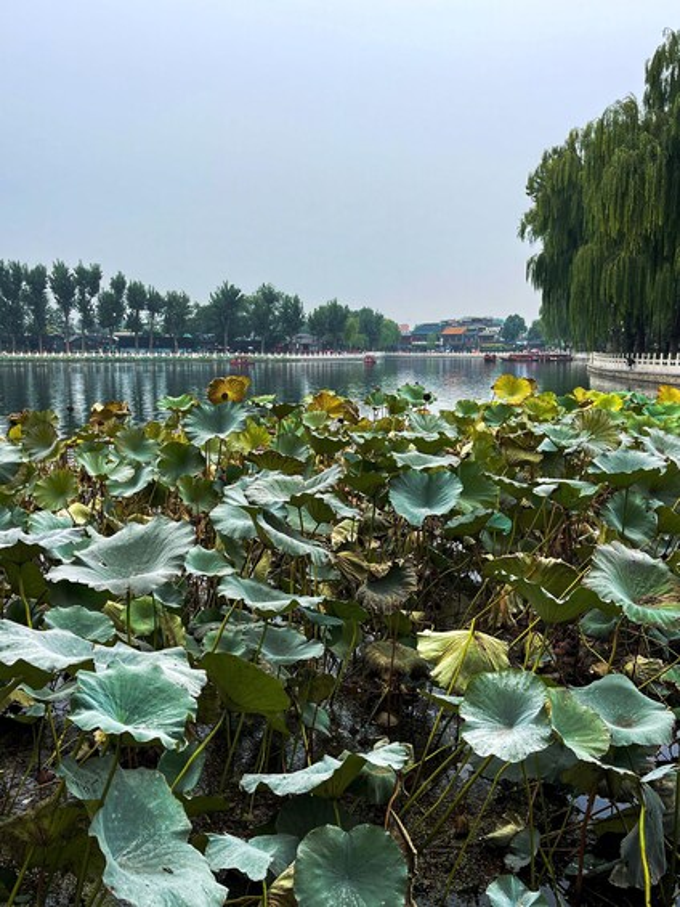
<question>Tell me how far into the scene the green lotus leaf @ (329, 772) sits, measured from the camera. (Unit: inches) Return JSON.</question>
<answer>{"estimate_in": 150}</answer>
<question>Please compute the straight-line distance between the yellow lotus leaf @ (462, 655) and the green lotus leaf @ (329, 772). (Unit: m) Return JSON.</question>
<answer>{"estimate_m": 0.57}</answer>
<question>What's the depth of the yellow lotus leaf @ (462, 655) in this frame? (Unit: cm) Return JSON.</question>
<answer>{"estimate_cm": 393}</answer>
